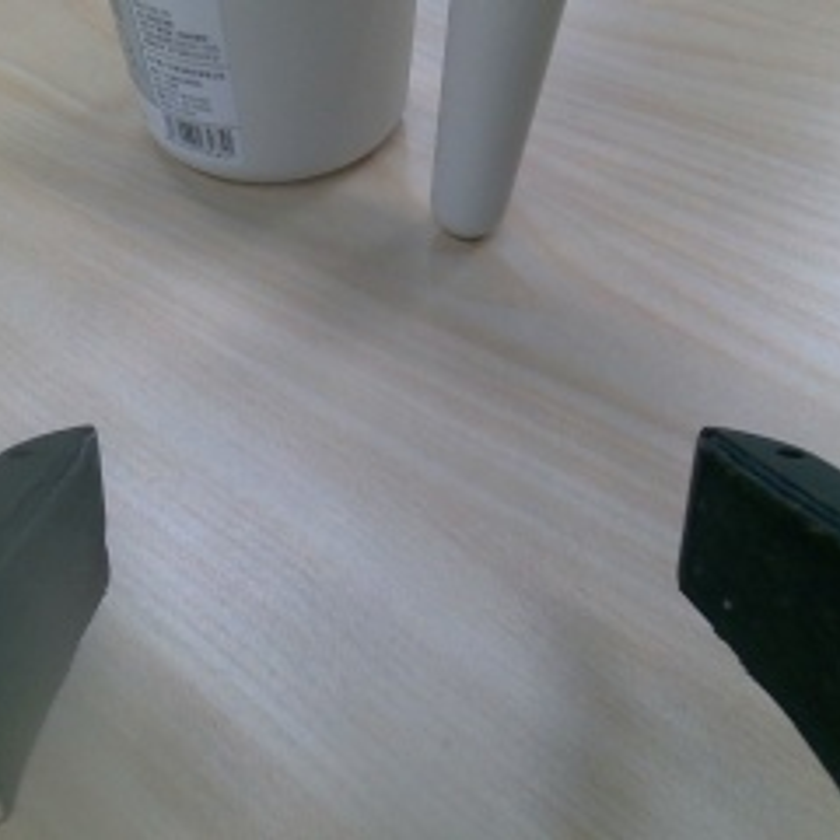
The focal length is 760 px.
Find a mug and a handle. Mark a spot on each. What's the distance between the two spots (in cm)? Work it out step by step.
Mug: pixel (278, 82), depth ~ 16.2 cm
Handle: pixel (488, 106), depth ~ 14.4 cm
Offset across the image ~ 4.3 cm
Depth offset = 16.2 - 14.4 = 1.8 cm
Straight-line distance = sqrt(offset across the image**2 + depth offset**2) = sqrt(4.3**2 + 1.8**2) = 4.7 cm
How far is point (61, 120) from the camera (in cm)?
20.8
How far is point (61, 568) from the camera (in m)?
0.083
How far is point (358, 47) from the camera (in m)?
0.162
